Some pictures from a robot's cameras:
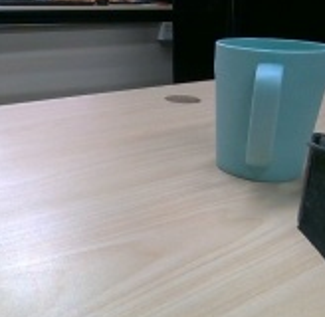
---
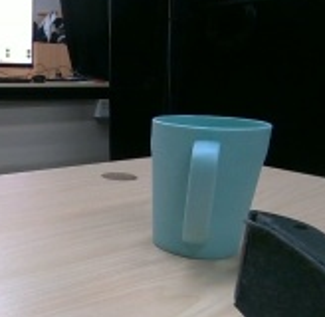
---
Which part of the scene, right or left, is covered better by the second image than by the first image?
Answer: Right
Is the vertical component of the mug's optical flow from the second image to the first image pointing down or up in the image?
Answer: Up
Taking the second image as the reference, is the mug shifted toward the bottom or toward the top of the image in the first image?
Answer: Toward the top
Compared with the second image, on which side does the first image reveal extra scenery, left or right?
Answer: Left
